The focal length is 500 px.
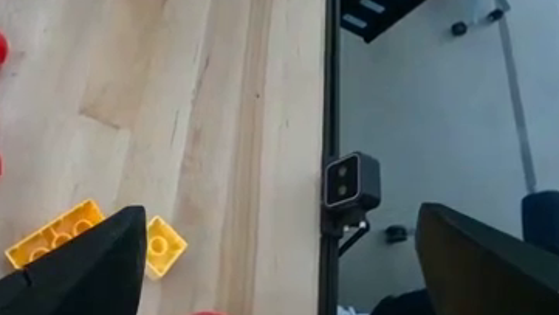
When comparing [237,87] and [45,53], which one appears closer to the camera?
[45,53]

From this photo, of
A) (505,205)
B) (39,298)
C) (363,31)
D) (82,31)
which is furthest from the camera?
(505,205)

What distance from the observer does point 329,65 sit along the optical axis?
55.1cm

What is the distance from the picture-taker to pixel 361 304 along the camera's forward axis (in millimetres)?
1535

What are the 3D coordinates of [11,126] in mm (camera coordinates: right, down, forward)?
(-192, -22, 344)

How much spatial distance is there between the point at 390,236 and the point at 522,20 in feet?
5.845

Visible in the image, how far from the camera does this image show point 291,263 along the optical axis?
436 millimetres

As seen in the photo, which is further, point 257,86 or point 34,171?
point 257,86

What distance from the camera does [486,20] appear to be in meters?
2.601

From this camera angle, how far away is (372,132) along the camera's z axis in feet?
5.996

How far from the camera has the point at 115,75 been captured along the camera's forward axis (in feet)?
1.328

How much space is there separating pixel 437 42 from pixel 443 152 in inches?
22.28

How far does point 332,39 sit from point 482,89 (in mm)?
1972

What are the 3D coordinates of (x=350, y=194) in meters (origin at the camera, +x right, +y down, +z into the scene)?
(0.060, 0.032, 0.440)

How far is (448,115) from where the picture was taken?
2.119 metres

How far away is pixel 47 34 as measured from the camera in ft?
1.255

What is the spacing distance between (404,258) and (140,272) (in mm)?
1688

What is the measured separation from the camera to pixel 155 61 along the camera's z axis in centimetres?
43.0

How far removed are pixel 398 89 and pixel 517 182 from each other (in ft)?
2.262

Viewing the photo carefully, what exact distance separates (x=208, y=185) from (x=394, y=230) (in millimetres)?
1373

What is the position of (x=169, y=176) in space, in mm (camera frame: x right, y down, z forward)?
(-89, 15, 400)

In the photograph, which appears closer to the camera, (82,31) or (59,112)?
(59,112)

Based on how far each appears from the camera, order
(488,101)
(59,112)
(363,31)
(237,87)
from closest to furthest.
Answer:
1. (59,112)
2. (237,87)
3. (363,31)
4. (488,101)
